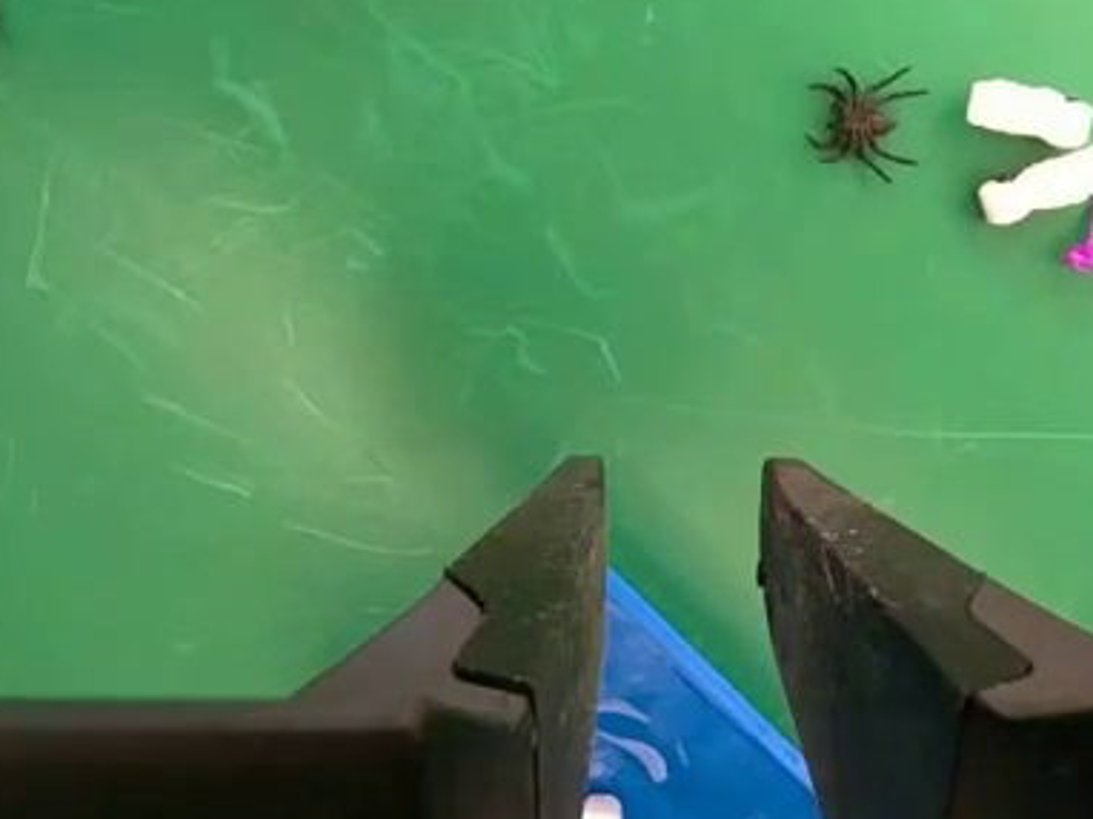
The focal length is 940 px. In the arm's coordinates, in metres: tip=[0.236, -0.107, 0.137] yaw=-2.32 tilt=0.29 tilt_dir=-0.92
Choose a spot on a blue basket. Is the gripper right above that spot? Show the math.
Blue basket: pixel (665, 731)
Spot straight below the gripper: (631, 381)
Error right in the picture ≈ 0.010 m
Error up in the picture ≈ -0.097 m
Picture right, in the arm's axes = (cos(yaw), sin(yaw)) = (cos(-2.32), sin(-2.32)) = (-0.681, -0.732)
Picture up, in the arm's axes = (-sin(yaw), cos(yaw)) = (0.732, -0.681)
Move = error right * picture right + error up * picture up = 0.010 * (-0.681, -0.732) + (-0.097) * (0.732, -0.681) = (-0.078, 0.059) m
Goal = tip + move = (0.236, -0.107) + (-0.078, 0.059) = (0.158, -0.048) m
Length of the move = sqrt((-0.078)^2 + 0.059^2) = 0.098 m
Lined up (within 0.02 m)? 0.098 >= 0.02, so no
